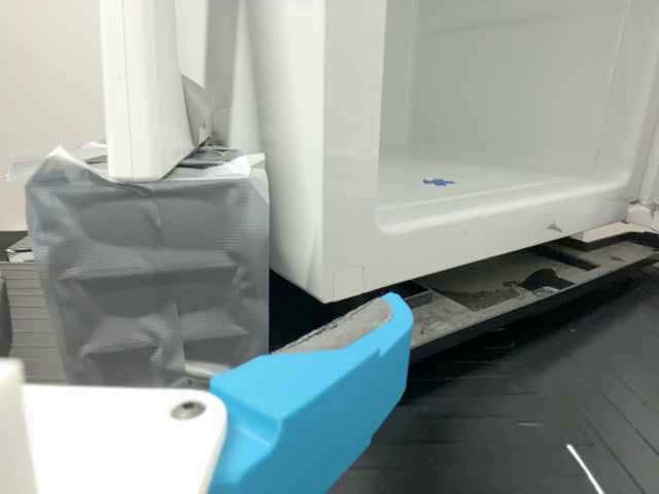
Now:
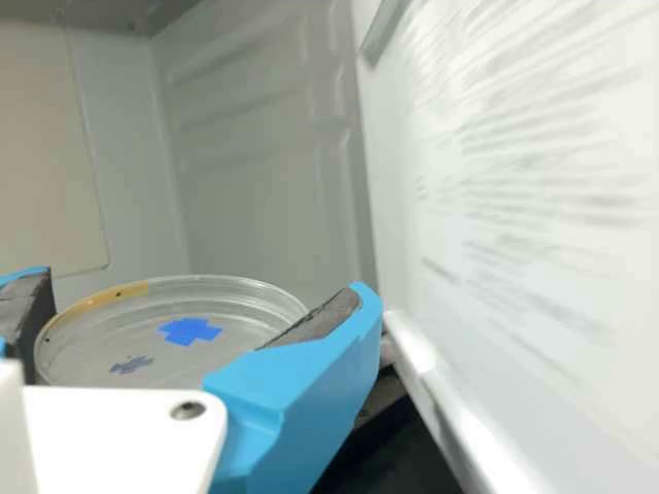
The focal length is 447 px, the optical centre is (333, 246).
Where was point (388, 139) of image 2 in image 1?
out of view
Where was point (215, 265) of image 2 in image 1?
[442, 123]
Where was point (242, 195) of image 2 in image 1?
[502, 53]
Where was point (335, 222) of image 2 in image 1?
[624, 84]
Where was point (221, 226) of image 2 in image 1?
[462, 85]
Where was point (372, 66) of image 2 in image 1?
out of view
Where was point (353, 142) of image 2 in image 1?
out of view
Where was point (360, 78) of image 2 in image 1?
out of view
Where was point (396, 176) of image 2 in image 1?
out of view
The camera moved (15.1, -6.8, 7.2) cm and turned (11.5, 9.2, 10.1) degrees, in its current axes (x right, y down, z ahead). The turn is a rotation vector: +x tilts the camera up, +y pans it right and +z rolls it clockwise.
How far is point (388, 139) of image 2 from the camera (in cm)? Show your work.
Match in image 1: out of view, so can't triangulate
Depth ≈ 25.6 cm
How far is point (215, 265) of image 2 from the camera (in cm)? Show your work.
Match in image 1: (442, 123)
Lens distortion: small
Corrected for the turn = (442, 123) rotated by (-11.5, -9.2, -10.1) degrees = (352, 207)
Parallax in x = 352 - 215 = 137 px
Pixels from centre = 352 - 333 = 19 px
Depth = (focal length · move right - pixels from centre · move ahead) / parallax = (447 · 15.1 - 19 · 7.2) / 137 = (6749.7 - 136.8) / 137 = 6612.9 / 137 = 48.3 cm
